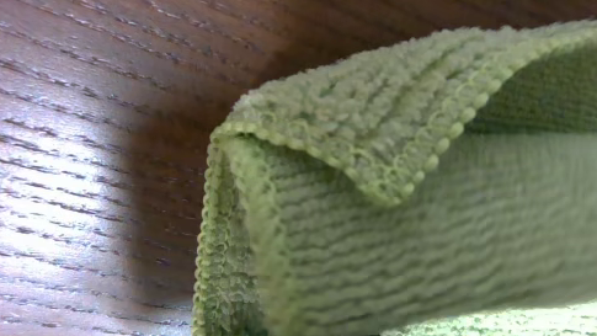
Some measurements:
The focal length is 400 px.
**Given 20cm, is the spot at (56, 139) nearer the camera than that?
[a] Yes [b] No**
a

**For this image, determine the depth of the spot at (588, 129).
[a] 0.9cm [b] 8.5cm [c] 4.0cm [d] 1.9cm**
b

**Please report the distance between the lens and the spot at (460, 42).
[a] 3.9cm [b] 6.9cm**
b

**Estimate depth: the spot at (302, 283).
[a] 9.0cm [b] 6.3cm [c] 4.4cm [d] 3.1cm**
b

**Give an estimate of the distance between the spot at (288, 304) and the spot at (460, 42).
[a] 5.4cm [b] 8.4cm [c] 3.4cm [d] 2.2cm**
a

